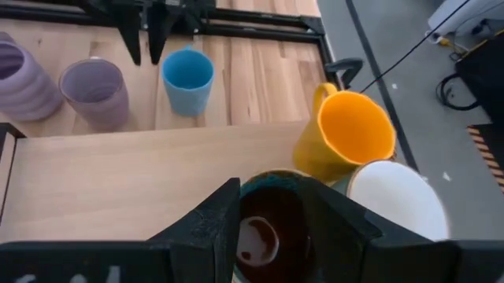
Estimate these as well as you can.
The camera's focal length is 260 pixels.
Along the viewing direction, how far away is the dark brown mug at (271, 224) in inches? Return JSON. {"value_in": 11.0}
